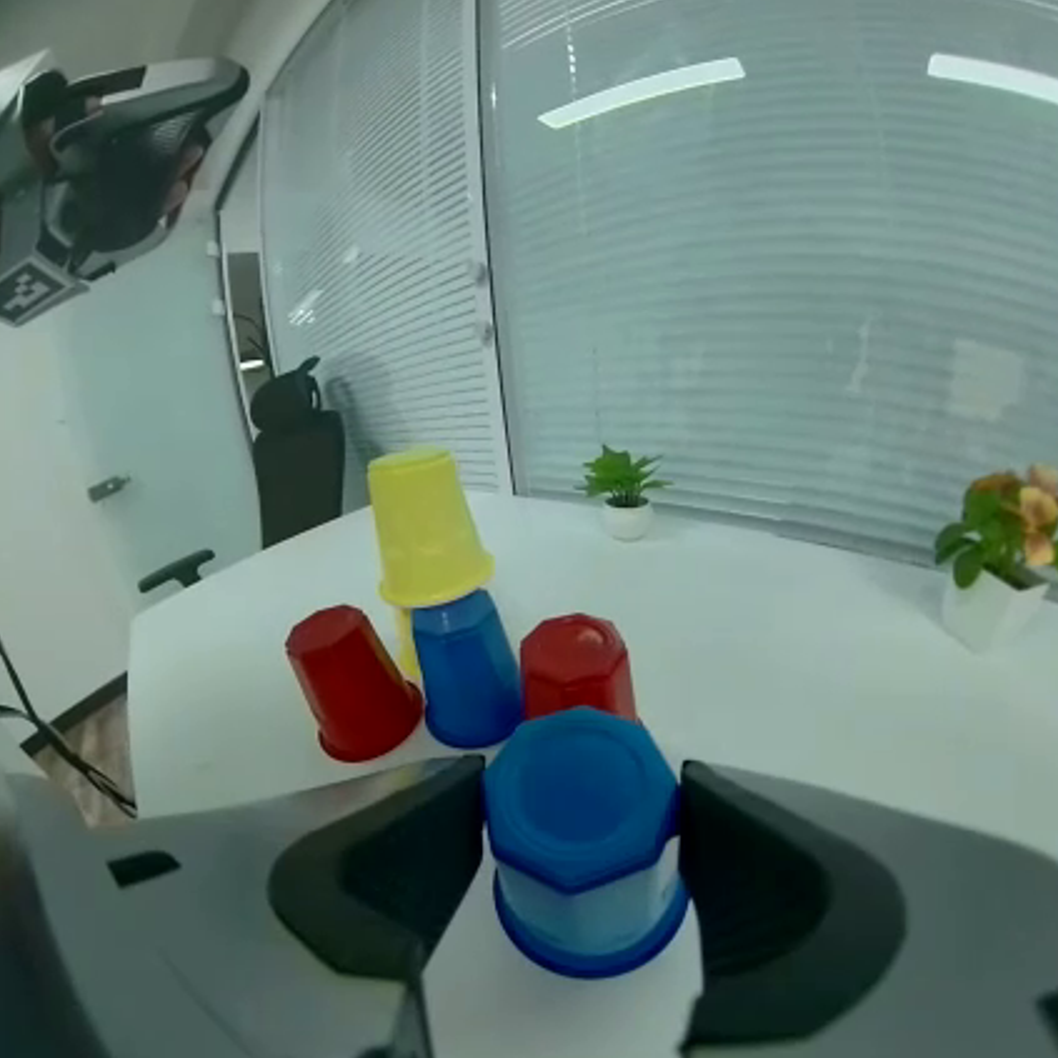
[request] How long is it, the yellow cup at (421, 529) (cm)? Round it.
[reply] 8cm
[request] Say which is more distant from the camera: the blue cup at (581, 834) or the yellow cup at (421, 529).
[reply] The yellow cup
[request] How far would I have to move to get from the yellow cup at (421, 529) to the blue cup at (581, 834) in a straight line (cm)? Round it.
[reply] 16cm
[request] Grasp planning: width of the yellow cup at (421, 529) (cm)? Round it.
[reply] 5cm
